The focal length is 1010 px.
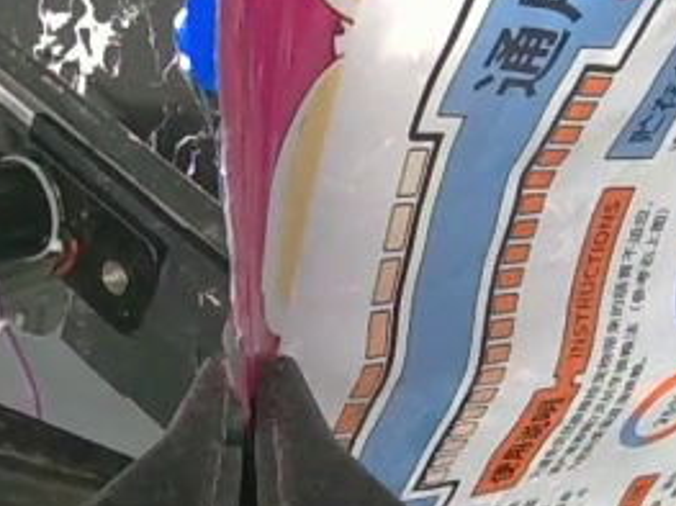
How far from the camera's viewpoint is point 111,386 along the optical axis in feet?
2.056

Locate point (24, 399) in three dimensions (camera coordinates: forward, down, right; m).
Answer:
(0.685, 0.101, -0.217)

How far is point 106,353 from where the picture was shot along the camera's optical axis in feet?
2.040

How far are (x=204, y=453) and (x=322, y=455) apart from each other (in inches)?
0.47

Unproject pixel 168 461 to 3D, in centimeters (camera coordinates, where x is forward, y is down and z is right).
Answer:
(10.0, 2.1, -1.7)

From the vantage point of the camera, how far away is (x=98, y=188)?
58.2 cm

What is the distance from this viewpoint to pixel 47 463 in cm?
13.3

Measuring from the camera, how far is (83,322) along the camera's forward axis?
62.8 centimetres

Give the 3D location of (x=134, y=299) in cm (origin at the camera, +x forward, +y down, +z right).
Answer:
(58.9, 2.7, -12.0)

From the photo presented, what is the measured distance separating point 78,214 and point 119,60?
10.0cm

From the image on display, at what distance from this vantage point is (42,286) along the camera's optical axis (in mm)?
643

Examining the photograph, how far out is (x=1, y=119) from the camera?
0.619 m

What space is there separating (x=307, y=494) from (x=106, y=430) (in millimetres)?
577

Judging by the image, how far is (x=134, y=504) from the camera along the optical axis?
0.289ft

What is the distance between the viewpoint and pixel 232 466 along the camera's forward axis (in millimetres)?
99
